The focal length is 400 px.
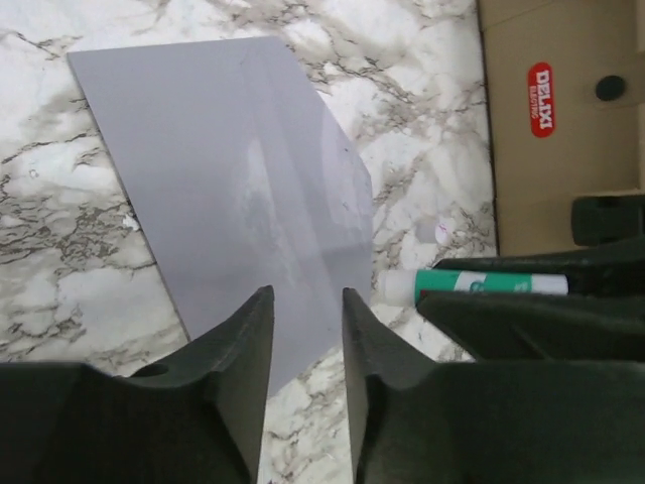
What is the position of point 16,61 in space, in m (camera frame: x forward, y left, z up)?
(0.170, 0.135, 0.081)

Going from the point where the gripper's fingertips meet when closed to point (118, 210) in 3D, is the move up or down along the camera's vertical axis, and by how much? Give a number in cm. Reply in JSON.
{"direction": "up", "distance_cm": 3.7}

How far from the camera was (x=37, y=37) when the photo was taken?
0.175 m

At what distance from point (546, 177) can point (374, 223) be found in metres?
0.239

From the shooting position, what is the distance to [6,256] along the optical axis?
0.553ft

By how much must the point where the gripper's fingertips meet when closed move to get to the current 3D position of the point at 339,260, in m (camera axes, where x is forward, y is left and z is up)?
(0.161, -0.017, 0.008)

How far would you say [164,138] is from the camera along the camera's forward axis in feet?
0.704

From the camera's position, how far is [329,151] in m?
0.301

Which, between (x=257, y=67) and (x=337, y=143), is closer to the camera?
(x=257, y=67)

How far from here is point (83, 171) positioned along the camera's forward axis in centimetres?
18.8

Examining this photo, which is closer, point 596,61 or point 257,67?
point 257,67

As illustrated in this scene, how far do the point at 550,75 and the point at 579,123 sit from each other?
0.062 m

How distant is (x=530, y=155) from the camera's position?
45.2cm

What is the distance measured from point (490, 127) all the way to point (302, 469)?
0.437 m

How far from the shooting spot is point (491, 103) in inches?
18.82

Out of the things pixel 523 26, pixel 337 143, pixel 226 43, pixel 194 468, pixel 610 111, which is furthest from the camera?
pixel 523 26

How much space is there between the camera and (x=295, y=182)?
0.916ft

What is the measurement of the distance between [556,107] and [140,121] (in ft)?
1.366

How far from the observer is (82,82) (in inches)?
7.34

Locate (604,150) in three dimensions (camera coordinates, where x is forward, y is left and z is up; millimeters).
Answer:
(395, -281, 97)

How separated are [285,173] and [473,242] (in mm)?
284

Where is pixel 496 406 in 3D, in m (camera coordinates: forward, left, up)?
(0.032, -0.014, -0.013)

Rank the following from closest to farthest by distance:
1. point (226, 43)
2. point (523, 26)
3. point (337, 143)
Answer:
point (226, 43) < point (337, 143) < point (523, 26)

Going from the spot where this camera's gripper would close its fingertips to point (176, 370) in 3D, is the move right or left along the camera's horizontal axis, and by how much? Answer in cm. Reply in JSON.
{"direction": "left", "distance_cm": 2.1}

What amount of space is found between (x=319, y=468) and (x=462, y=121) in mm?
379

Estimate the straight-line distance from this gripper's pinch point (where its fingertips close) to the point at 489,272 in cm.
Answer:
8.3

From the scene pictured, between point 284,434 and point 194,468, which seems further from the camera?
point 284,434
